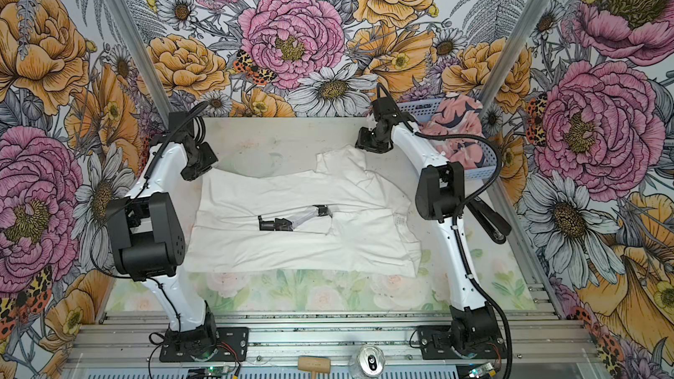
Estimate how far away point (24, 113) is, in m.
0.627
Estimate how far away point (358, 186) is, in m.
1.034
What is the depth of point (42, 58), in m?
0.672
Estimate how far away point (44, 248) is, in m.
0.676
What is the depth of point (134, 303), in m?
0.815
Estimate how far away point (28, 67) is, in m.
0.637
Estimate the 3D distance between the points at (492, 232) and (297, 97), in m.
0.775
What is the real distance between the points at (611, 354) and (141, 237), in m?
1.024
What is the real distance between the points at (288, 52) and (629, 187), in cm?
93.3
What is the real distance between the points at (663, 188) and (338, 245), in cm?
70.0
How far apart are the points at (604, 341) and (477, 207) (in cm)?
39.2
